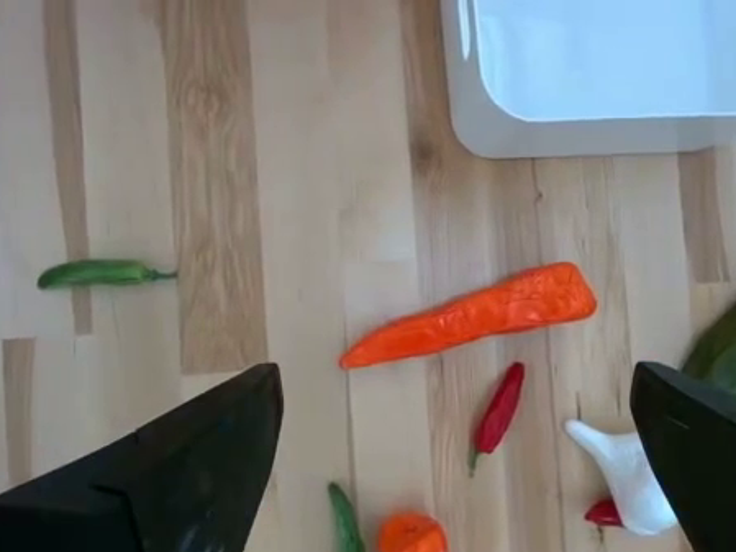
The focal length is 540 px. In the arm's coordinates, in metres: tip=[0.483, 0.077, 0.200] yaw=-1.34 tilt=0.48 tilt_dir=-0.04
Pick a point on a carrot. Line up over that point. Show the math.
Carrot: pixel (471, 315)
Going straight down, the gripper lands at: (380, 365)
Error right in the picture: about 0.049 m
Error up in the picture: about 0.028 m
Picture right, in the arm's axes = (cos(yaw), sin(yaw)) = (cos(-1.34), sin(-1.34)) = (0.229, -0.973)
Picture up, in the arm's axes = (-sin(yaw), cos(yaw)) = (0.973, 0.229)
Move = error right * picture right + error up * picture up = 0.049 * (0.229, -0.973) + 0.028 * (0.973, 0.229) = (0.038, -0.041) m
New position = tip + move = (0.483, 0.077) + (0.038, -0.041) = (0.521, 0.036) m
Distance to move = sqrt(0.038^2 + (-0.041)^2) = 0.056 m
Already lined up (within 0.02 m)? 0.056 >= 0.02, so no
